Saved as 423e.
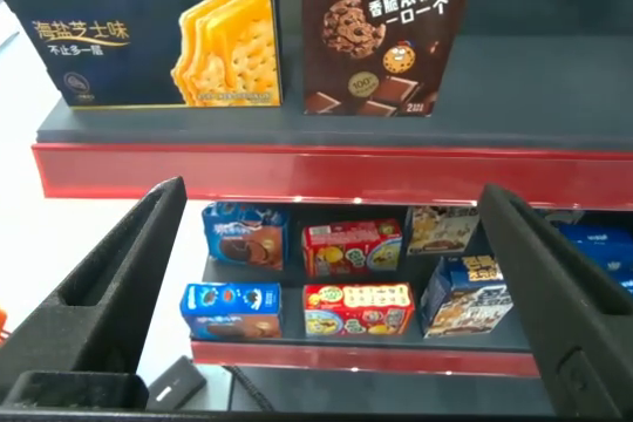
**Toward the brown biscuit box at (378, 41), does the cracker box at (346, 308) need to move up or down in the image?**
Up

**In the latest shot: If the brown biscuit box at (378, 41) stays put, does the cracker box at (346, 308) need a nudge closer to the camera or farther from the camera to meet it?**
Closer

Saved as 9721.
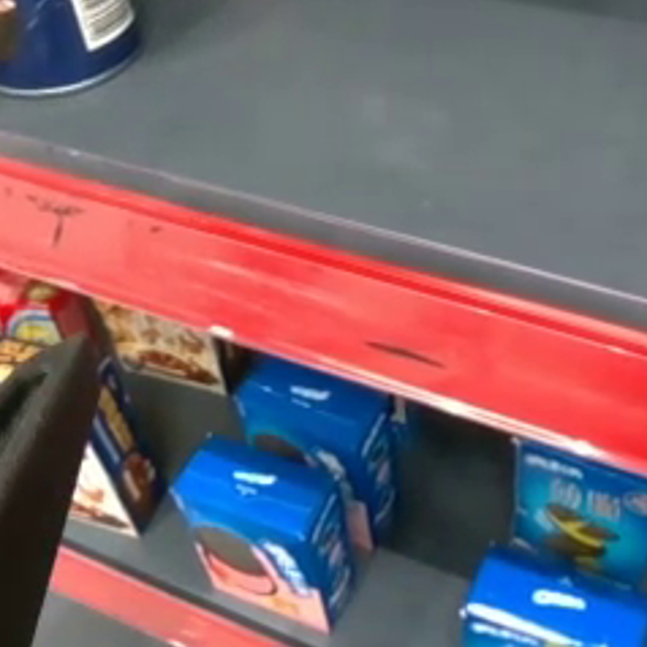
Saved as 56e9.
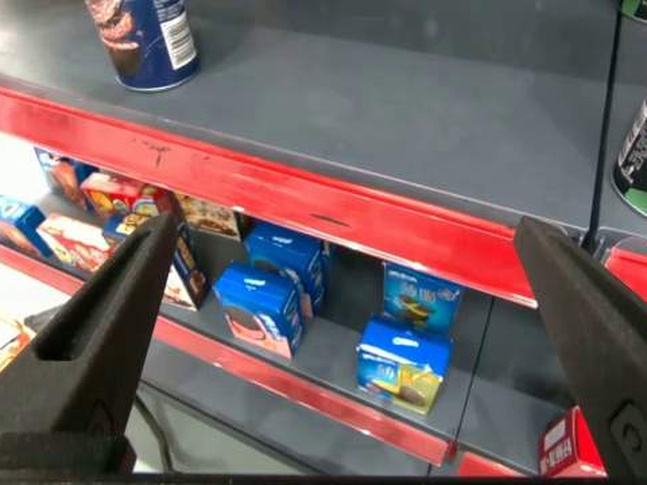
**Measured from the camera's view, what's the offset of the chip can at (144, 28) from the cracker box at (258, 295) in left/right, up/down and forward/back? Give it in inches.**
1.7 in to the left; 8.2 in up; 9.5 in back

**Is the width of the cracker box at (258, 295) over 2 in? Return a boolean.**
True

